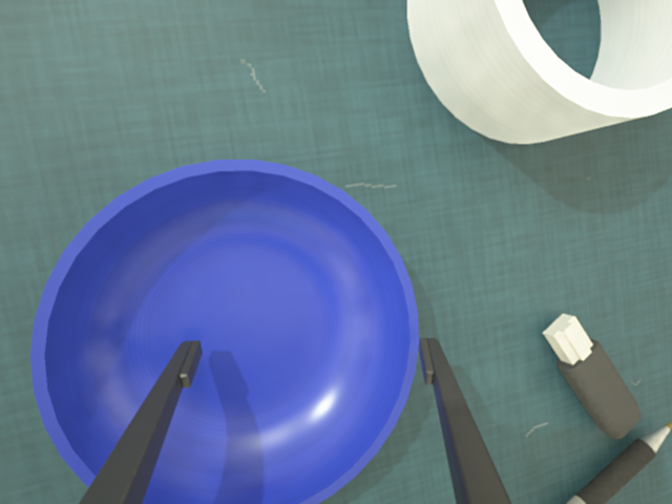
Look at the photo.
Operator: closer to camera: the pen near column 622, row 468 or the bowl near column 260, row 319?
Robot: The bowl, I think.
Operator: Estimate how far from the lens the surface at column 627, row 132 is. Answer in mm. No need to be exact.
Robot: Depth: 195 millimetres.
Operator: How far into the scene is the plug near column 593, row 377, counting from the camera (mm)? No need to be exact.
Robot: The plug near column 593, row 377 sits about 183 millimetres away.
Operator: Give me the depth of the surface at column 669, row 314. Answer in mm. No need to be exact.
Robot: Maybe 206 millimetres.
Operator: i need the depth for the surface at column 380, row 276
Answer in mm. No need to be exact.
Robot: About 152 millimetres.
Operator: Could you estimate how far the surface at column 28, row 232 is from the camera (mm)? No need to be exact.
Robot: Its depth is about 143 millimetres.
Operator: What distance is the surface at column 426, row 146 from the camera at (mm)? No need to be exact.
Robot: It's about 173 millimetres away.
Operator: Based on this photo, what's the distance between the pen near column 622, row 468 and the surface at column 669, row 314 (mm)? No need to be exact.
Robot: It's about 68 millimetres.
